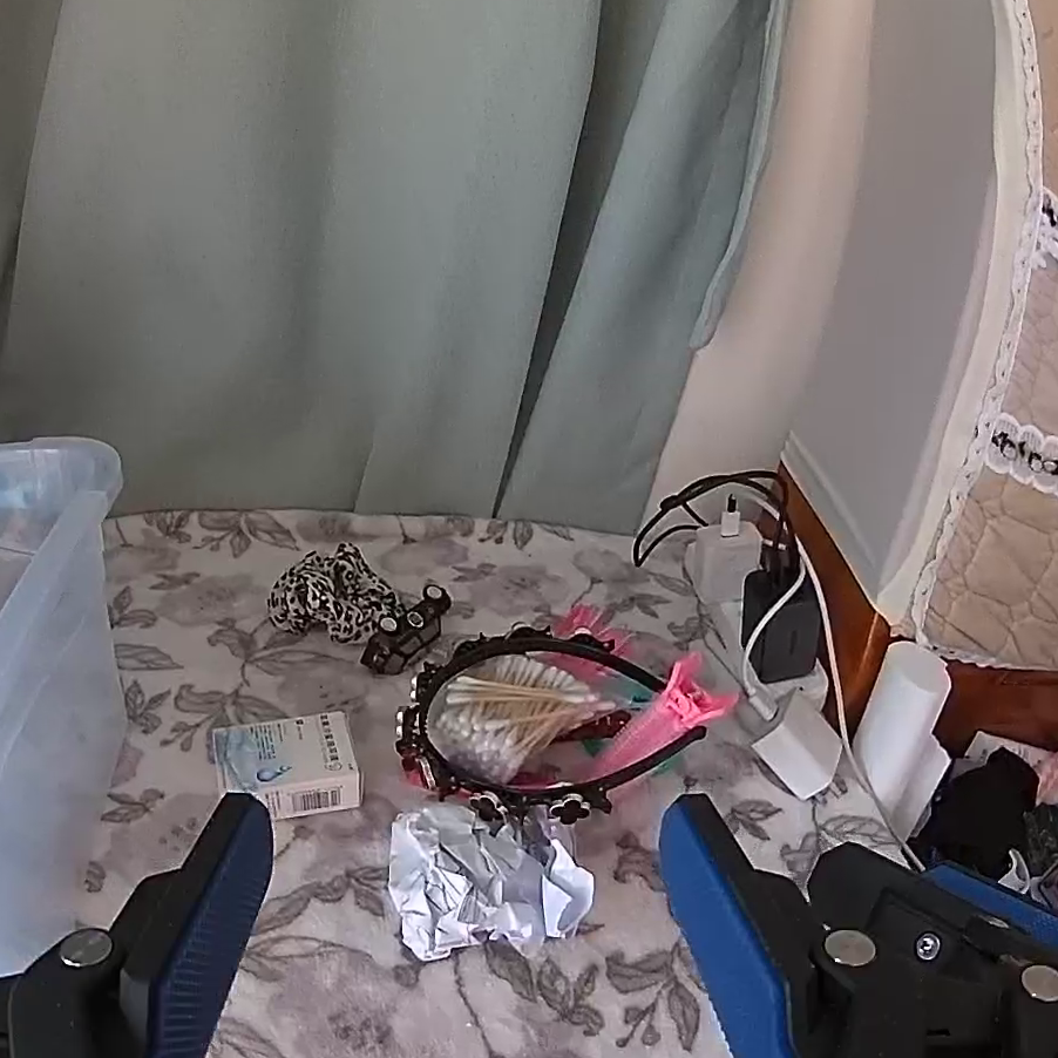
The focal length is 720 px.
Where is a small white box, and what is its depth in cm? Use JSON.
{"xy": [290, 765], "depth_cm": 34.6}
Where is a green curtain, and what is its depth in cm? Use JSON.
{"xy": [290, 167], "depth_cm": 37.6}
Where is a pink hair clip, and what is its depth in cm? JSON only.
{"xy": [671, 712], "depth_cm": 33.1}
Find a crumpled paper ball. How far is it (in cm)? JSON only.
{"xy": [483, 882], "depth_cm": 27.7}
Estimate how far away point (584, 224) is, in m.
0.42
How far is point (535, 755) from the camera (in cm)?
33.4
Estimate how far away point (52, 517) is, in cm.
31.3
